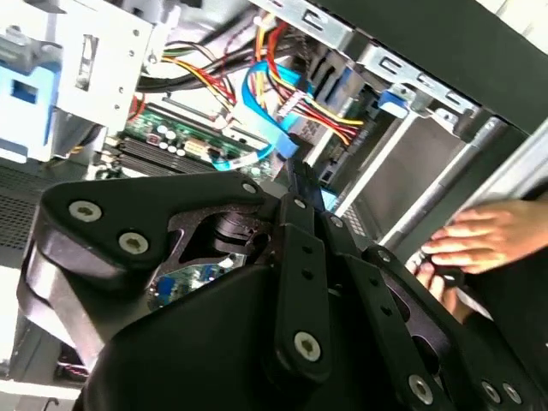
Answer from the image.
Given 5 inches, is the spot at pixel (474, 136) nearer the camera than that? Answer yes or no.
No.
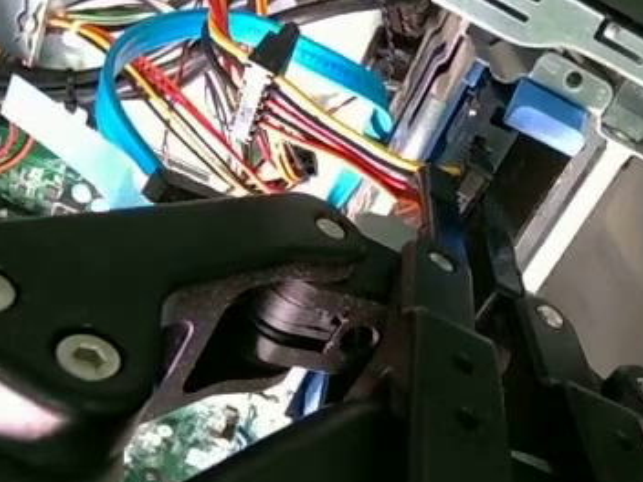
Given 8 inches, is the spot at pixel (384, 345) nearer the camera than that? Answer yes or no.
Yes.
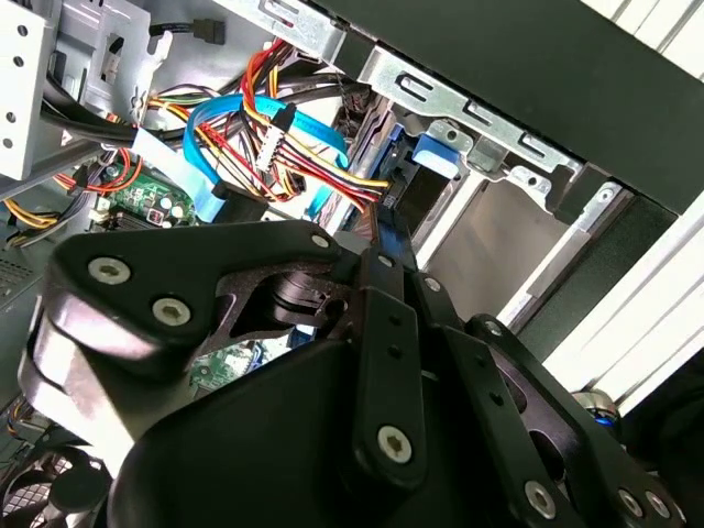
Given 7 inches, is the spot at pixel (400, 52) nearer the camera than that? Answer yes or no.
Yes.
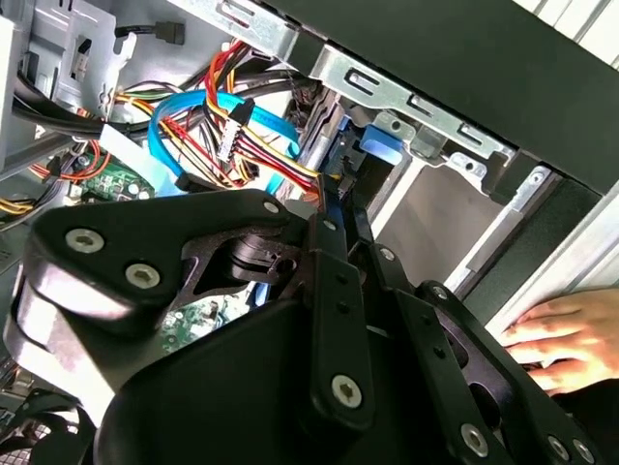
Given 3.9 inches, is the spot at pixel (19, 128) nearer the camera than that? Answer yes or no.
No.
